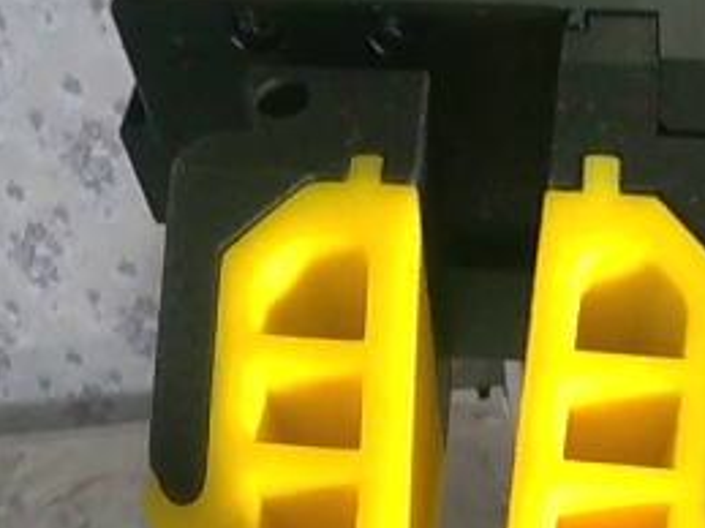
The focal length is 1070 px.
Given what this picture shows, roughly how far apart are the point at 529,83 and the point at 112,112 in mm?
609

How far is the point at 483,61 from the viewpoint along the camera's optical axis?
0.401 ft

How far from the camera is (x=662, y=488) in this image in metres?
0.097

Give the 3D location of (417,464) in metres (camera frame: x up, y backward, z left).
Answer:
(-0.021, -0.109, -0.007)

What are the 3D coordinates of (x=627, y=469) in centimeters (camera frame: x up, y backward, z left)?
(-2.0, -9.9, -2.6)

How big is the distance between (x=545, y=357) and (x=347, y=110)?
0.118 ft

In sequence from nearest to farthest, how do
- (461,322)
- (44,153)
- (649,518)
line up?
(649,518) < (461,322) < (44,153)

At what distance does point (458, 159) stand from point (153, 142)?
0.041 m

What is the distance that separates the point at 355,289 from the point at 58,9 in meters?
0.610

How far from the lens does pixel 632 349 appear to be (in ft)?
0.368

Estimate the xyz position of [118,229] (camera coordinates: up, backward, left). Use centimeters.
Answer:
(2.1, -74.1, 15.6)

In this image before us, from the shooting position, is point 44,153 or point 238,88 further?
point 44,153

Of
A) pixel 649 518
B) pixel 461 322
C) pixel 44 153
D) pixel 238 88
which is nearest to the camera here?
pixel 649 518

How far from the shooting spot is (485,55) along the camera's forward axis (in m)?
0.122

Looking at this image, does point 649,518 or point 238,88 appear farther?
point 238,88

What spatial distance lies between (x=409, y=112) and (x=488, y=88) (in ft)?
0.043

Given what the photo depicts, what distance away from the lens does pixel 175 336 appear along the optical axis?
0.360 ft

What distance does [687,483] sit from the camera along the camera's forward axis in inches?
3.82

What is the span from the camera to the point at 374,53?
0.406ft

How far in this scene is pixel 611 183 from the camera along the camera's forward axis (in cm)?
10.7

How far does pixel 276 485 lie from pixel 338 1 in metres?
0.053

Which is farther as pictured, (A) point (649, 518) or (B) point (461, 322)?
(B) point (461, 322)

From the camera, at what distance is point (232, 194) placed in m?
0.113
